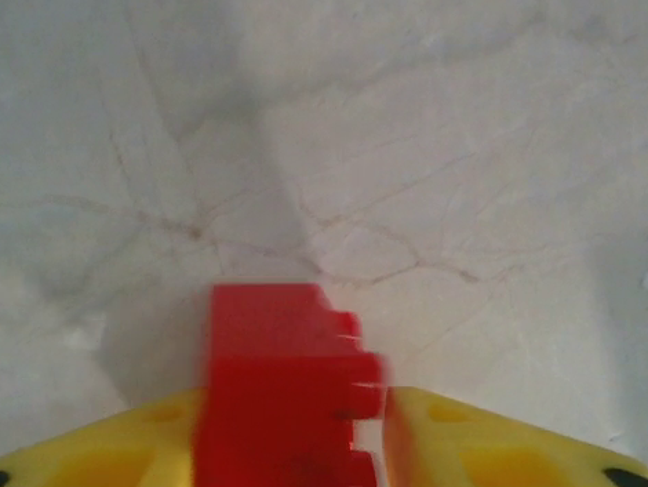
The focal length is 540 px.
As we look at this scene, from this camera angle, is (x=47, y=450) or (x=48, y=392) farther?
(x=48, y=392)

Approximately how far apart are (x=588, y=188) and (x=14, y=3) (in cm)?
10.3

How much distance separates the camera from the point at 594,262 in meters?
0.105

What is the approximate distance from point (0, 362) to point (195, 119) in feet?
0.180

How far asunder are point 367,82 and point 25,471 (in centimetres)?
7.4

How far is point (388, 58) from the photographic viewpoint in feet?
0.297

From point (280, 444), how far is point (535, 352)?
5.7cm

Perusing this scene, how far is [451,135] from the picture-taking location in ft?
0.312

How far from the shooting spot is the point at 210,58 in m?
0.087

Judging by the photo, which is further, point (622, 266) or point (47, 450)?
point (622, 266)

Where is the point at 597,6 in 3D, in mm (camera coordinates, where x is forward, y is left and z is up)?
(93, -48, 41)

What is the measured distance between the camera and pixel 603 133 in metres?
0.099

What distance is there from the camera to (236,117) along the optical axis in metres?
0.089

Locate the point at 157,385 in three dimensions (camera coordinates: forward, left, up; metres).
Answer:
(0.098, 0.030, -0.026)

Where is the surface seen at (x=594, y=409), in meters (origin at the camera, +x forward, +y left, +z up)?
(0.112, -0.054, -0.033)

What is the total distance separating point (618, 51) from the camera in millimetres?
96

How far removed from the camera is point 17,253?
0.293 ft

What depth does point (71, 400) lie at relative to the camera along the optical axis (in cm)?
9.7

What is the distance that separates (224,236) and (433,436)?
0.046 m
